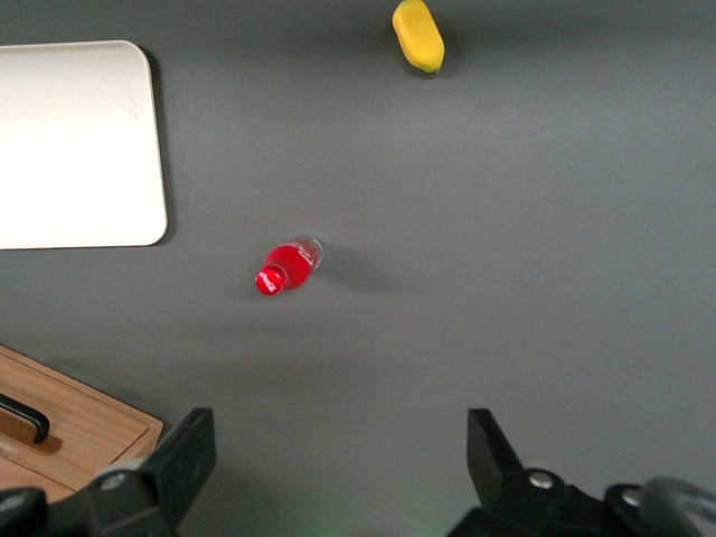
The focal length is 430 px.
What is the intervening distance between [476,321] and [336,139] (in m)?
0.32

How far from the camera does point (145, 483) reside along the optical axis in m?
0.11

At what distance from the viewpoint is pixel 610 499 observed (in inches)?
3.62

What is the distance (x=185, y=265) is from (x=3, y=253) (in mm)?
273

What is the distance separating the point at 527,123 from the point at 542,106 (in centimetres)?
2.8

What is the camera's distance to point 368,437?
659mm

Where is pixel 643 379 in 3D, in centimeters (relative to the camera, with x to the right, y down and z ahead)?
(40.9, 16.2, 62.3)

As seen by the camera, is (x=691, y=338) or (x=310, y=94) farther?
(x=691, y=338)

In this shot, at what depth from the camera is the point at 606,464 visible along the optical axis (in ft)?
2.13

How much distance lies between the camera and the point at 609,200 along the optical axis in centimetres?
57.8

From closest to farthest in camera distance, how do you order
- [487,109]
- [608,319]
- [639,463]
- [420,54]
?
[420,54], [487,109], [608,319], [639,463]

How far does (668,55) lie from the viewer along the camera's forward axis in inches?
21.34

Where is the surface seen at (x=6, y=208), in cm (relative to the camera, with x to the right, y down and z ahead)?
(-51.5, -8.7, 61.5)

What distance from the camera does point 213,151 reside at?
589mm

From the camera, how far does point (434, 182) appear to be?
58.4 cm

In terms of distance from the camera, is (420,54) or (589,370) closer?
(420,54)

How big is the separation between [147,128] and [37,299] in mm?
312

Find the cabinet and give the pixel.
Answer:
(78,430)
